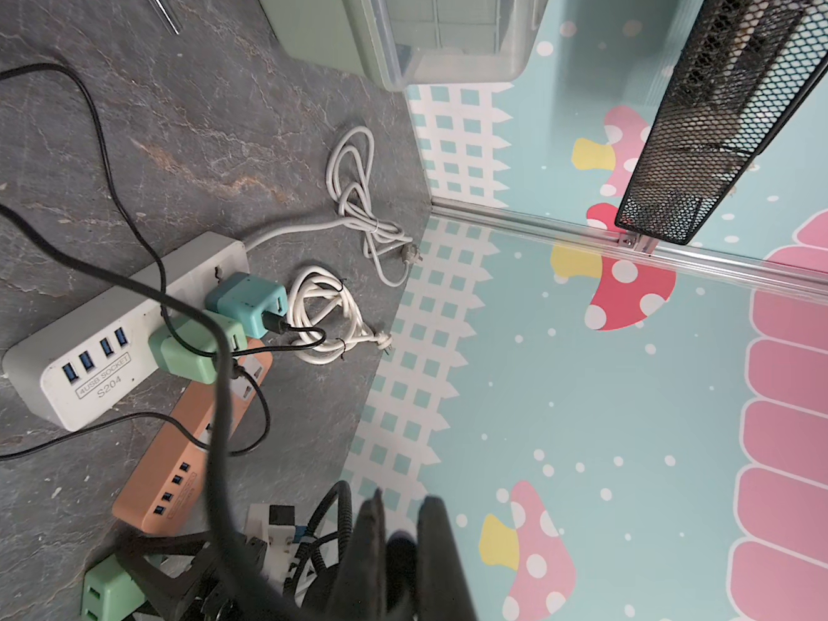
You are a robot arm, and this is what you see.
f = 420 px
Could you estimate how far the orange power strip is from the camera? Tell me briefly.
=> Maybe 13.1 inches.
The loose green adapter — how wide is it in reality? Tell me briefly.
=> Just about 1.7 inches.
